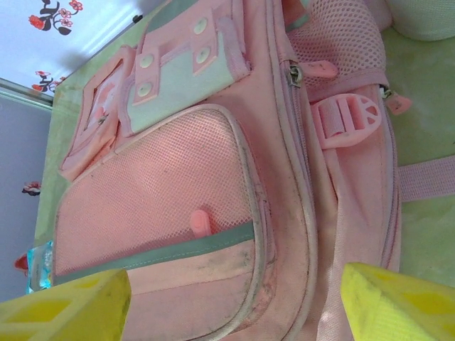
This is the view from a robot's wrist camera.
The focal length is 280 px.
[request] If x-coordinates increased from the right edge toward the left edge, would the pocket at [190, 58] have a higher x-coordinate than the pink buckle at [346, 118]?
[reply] yes
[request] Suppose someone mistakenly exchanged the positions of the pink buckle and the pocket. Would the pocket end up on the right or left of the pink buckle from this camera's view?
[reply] right
